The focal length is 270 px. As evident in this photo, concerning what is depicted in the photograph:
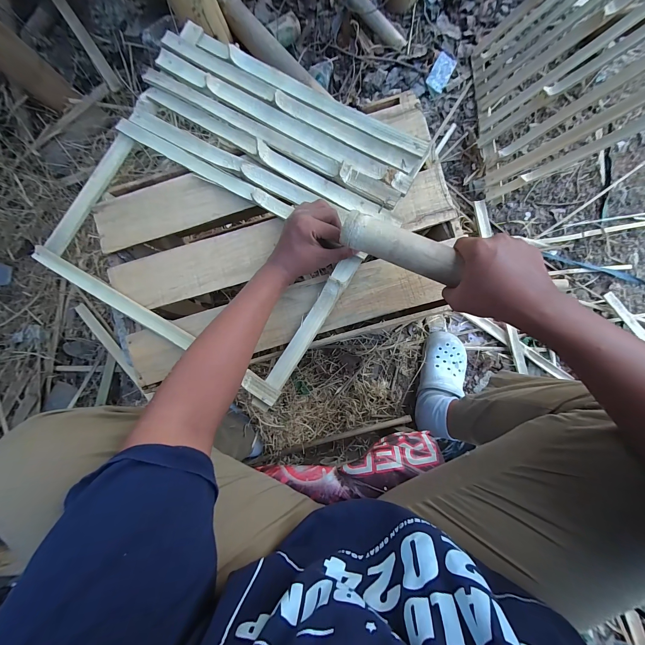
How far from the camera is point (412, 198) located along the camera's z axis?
441 millimetres

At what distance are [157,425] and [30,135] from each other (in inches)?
43.45

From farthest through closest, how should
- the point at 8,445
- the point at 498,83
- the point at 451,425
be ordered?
1. the point at 498,83
2. the point at 451,425
3. the point at 8,445

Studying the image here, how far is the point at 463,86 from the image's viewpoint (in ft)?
2.584

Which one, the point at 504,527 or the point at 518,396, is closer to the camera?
the point at 504,527

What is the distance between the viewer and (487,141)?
737 millimetres

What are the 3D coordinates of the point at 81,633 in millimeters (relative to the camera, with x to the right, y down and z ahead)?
(-138, 178, 155)

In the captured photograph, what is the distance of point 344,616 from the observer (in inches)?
8.09

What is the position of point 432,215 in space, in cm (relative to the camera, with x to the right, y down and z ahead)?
(17.8, -17.4, 43.9)

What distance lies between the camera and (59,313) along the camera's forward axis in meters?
0.823

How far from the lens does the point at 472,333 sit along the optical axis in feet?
2.451

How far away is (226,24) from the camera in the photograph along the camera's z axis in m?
0.747

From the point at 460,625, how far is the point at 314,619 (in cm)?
10.8

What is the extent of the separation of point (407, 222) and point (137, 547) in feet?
1.617

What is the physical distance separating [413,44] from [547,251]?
714 millimetres

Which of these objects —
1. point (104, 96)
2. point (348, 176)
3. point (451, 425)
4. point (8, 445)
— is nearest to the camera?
point (8, 445)

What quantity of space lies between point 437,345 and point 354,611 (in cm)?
58.7

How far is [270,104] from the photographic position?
446 mm

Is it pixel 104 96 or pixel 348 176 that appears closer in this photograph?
pixel 348 176

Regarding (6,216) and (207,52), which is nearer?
(207,52)

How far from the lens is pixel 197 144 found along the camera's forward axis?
45.8cm

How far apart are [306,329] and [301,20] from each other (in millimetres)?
1025

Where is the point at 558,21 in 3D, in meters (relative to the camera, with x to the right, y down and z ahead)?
(0.555, -0.709, 0.637)
